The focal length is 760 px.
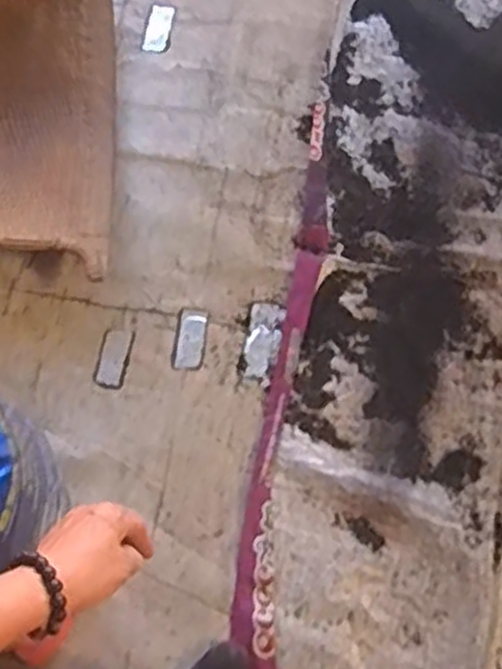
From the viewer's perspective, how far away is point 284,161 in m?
1.48

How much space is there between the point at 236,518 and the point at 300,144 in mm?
715

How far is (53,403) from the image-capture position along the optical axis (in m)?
1.35

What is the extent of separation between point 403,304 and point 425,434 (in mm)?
238

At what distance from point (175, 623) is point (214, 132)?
89.6 cm

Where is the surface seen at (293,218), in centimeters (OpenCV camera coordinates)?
(8.1, -22.4, 144.7)

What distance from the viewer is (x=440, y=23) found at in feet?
5.11

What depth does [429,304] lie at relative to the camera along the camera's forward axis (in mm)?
1408

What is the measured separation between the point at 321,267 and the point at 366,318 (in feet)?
0.41

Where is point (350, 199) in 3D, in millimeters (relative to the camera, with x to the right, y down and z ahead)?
(190, -261, 1450)

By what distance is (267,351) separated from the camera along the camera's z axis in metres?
1.38

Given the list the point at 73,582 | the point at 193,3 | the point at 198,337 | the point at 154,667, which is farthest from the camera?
the point at 193,3

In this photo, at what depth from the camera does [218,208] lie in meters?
1.45

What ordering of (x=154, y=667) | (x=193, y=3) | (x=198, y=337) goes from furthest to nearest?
1. (x=193, y=3)
2. (x=198, y=337)
3. (x=154, y=667)

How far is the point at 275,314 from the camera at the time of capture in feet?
4.59

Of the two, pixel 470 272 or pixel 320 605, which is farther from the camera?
pixel 470 272

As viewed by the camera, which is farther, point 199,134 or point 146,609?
point 199,134

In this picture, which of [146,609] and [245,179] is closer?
[146,609]

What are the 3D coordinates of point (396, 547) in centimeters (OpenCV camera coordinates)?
(24.0, 34.7, 129.2)

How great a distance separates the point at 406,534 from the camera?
129.6 centimetres

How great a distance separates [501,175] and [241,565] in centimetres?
86.8

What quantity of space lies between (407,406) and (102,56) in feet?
2.95

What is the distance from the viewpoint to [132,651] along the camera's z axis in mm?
1248
